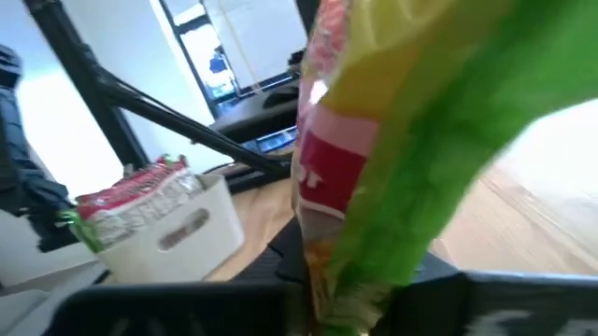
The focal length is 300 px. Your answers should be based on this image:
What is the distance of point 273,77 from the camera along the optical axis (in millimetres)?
2568

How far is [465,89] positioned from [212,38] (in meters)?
2.842

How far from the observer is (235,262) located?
0.323 m

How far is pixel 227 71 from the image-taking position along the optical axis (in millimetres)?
2640

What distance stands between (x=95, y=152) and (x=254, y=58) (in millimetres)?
1391

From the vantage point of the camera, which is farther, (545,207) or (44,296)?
(44,296)

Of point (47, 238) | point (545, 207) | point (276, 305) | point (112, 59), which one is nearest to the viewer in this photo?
point (276, 305)

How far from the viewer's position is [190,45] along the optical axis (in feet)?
8.477

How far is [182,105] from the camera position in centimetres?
264.1

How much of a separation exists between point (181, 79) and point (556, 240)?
2.798 m

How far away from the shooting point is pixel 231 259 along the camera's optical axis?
13.15 inches

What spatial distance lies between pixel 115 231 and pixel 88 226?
0.030 meters

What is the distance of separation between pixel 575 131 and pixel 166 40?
2769mm

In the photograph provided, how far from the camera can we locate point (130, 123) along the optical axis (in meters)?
0.487

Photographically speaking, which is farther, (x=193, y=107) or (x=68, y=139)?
(x=193, y=107)

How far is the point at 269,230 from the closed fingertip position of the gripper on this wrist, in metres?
0.266

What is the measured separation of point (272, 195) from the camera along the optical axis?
45.8 cm

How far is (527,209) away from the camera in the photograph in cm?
24.3

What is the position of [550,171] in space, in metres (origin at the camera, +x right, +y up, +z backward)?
(0.227, -0.002, -0.277)

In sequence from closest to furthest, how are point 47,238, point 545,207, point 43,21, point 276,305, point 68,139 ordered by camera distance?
point 276,305 → point 545,207 → point 43,21 → point 47,238 → point 68,139

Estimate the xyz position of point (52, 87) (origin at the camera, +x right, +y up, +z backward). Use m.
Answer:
(-1.645, 0.531, -1.953)

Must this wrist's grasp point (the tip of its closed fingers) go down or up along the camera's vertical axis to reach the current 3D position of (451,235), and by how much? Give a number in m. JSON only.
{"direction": "down", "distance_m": 0.036}

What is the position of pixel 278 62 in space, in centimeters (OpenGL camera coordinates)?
(-21.8, 89.2, -252.7)

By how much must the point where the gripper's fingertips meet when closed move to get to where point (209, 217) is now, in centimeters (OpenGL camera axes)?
(-10.9, -3.2, -20.3)

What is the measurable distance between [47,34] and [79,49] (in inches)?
1.66

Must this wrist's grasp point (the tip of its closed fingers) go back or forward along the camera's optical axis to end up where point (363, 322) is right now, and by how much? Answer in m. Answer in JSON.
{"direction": "back", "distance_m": 0.039}

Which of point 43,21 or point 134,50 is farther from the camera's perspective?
point 134,50
